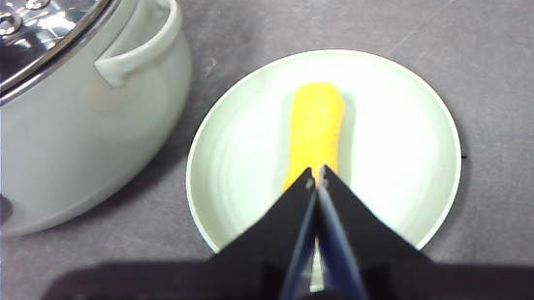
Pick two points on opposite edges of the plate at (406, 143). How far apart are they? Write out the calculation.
Real size ~ 19.8 cm
Opposite edges: (190, 151), (461, 147)
Size in pixels = sqrt((461 - 190)**2 + (151 - 147)**2) = 271 px
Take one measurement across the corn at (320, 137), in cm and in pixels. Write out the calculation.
Real size ~ 3.6 cm
Opposite edges: (289, 134), (338, 139)
Size in pixels = sqrt((338 - 289)**2 + (139 - 134)**2) = 49 px
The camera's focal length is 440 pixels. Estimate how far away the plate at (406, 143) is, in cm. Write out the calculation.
Depth = focal length * real size / size in pixels = 440 * 19.8 / 271 = 32.1 cm
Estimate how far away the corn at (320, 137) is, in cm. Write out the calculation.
Depth = focal length * real size / size in pixels = 440 * 3.6 / 49 = 32.3 cm
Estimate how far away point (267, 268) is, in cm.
6.2
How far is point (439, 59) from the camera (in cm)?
39.0
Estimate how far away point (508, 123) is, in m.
0.340
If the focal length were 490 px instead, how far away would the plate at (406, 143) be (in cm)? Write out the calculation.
Depth = focal length * real size / size in pixels = 490 * 19.8 / 271 = 35.8 cm
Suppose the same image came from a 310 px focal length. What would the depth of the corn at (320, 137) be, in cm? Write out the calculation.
Depth = focal length * real size / size in pixels = 310 * 3.6 / 49 = 22.8 cm
